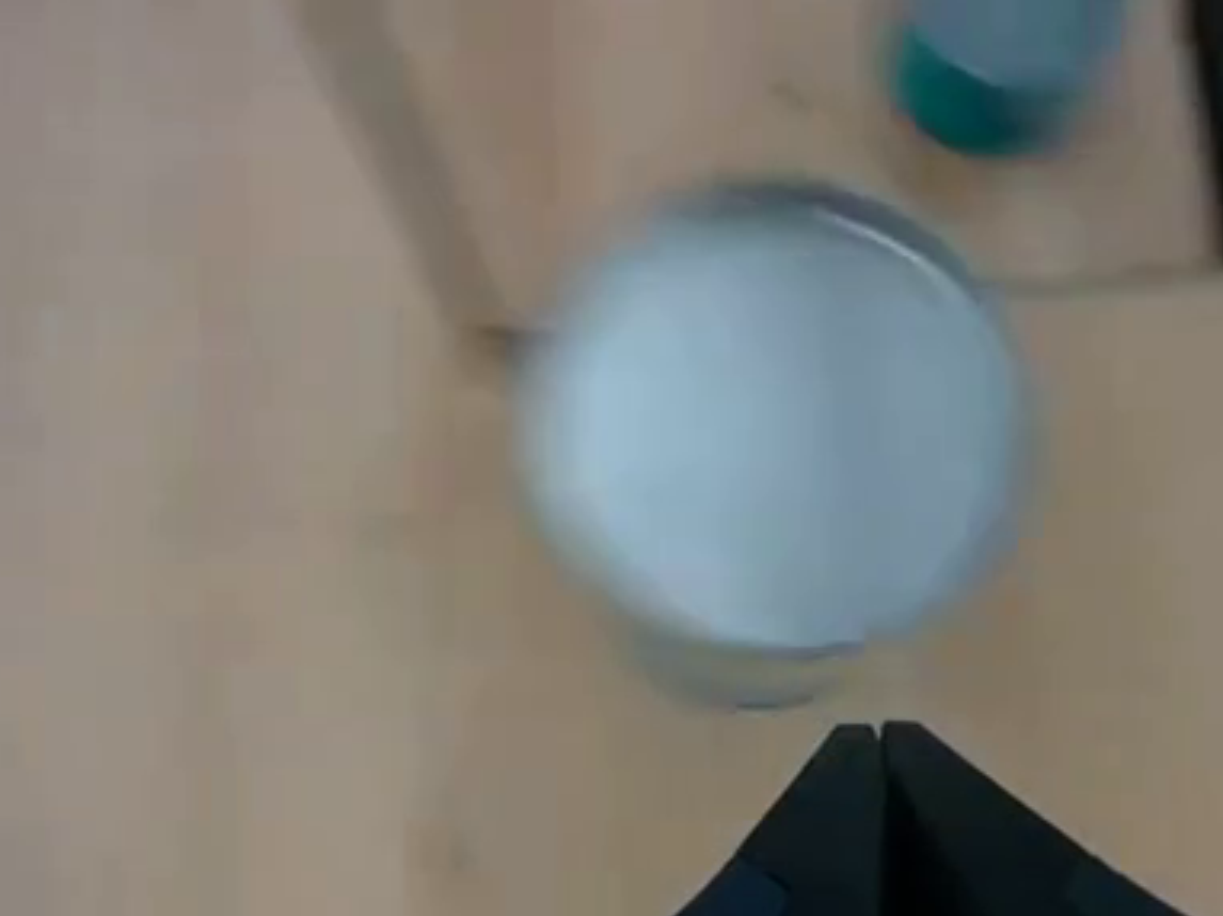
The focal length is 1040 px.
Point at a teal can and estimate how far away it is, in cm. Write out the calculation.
Pixel: (1000, 59)
Edges: (894, 76), (1096, 76)
Apparent span = 1096 − 894 = 202 px
Physical span ≈ 5.8 cm
Depth = focal length × physical span ÷ apparent span = 1040 × 5.8 ÷ 202 = 29.9 cm
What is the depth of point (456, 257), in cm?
29.4
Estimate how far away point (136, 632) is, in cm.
26.8
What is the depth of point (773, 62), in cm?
31.4
